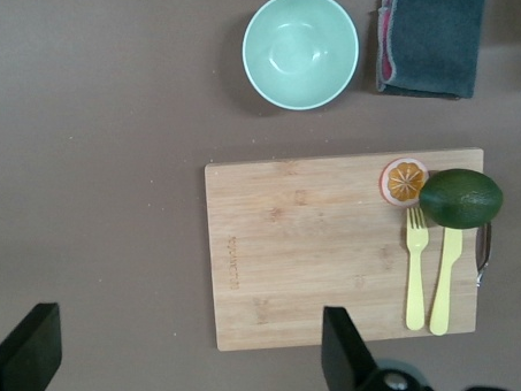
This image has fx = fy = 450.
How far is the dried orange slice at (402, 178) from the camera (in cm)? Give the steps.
Physical span ≈ 5.6 cm
Opposite edges: (392, 204), (411, 159)
Apparent span = √((411 - 392)² + (204 - 159)²) = 49 px
Distance from the camera = focal length × physical span / apparent span = 450 × 5.6 / 49 = 51.4 cm
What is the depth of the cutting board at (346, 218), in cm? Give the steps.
Physical span ≈ 20.7 cm
Opposite edges: (343, 156), (353, 319)
Apparent span = √((353 - 343)² + (319 - 156)²) = 163 px
Distance from the camera = focal length × physical span / apparent span = 450 × 20.7 / 163 = 57.1 cm
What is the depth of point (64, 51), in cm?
50.4
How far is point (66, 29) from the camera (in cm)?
50.0
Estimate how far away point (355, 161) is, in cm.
51.8
